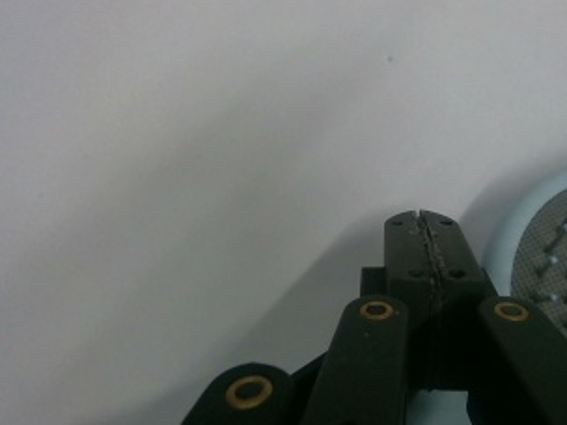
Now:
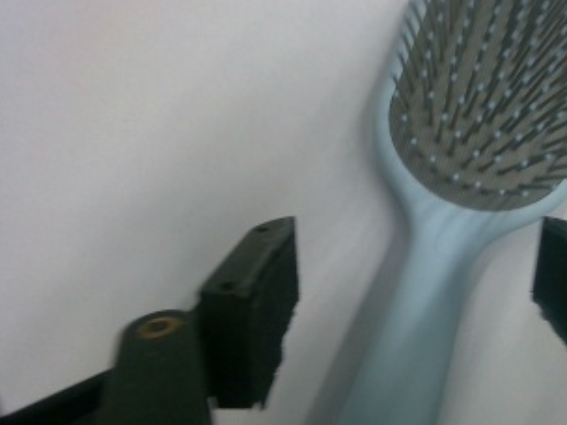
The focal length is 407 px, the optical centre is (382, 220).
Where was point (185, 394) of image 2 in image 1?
on the gripper
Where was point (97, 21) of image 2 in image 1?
[185, 152]
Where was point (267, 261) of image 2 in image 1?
on the gripper
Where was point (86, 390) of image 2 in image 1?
on the gripper
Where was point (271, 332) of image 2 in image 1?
on the gripper
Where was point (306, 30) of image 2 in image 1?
[452, 189]
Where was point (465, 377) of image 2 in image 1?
out of view
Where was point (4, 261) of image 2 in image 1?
out of view
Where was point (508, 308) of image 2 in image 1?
out of view
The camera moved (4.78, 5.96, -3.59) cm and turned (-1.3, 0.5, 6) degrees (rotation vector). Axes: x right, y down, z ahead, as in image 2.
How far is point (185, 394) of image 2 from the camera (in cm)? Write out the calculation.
Same point in image 1: it moves with the camera, so can't triangulate
Estimated depth ≈ 5.3 cm
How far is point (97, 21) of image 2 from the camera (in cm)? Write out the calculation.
Same point in image 1: (185, 152)
Lens distortion: small
Without the rotation = (185, 152) rotated by (1.3, -0.5, -6) degrees = (173, 164)
Shift in y = 164 − 21 = 143 px
Pixels from centre = 164 − 220 = -56 px
Depth = (focal length × move down − pixels from centre × move ahead) / shift = (407 × 5.96 − (-56) × (-3.59)) / 143 = (2425.72 − 201.04) / 143 = 2224.68 / 143 = 15.6 cm
